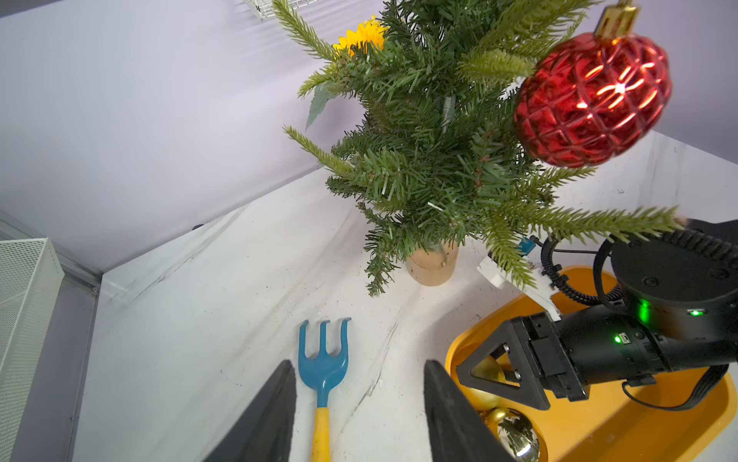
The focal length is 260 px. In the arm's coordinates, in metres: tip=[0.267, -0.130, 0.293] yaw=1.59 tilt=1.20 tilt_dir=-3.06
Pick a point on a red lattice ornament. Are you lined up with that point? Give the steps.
Red lattice ornament: at (595, 95)
Spot straight below the gripper: (401, 441)
Offset right in the image ≈ 0.109 m
Offset up in the image ≈ 0.090 m
Image right, in the arm's axes = (cos(yaw), sin(yaw)) = (cos(1.59), sin(1.59)) = (-0.019, 1.000)
Image up, in the arm's axes = (-sin(yaw), cos(yaw)) = (-1.000, -0.019)
Move = offset right * image right + offset up * image up = 0.109 * (-0.019, 1.000) + 0.090 * (-1.000, -0.019) = (-0.092, 0.107) m
New position = tip + move = (0.267, -0.130) + (-0.092, 0.107) = (0.175, -0.023) m
Distance to move = sqrt((-0.092)^2 + 0.107^2) = 0.141 m
Lined up (within 0.02 m)? 0.141 >= 0.02, so no
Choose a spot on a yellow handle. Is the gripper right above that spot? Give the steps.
Yellow handle: at (321, 440)
Spot straight below the gripper: (401, 441)
Offset right in the image ≈ -0.090 m
Offset up in the image ≈ 0.001 m
Image right, in the arm's axes = (cos(yaw), sin(yaw)) = (cos(1.59), sin(1.59)) = (-0.019, 1.000)
Image up, in the arm's axes = (-sin(yaw), cos(yaw)) = (-1.000, -0.019)
Move = offset right * image right + offset up * image up = -0.090 * (-0.019, 1.000) + 0.001 * (-1.000, -0.019) = (0.001, -0.090) m
New position = tip + move = (0.267, -0.130) + (0.001, -0.090) = (0.268, -0.220) m
Distance to move = sqrt(0.001^2 + (-0.090)^2) = 0.090 m
Lined up (within 0.02 m)? 0.090 >= 0.02, so no
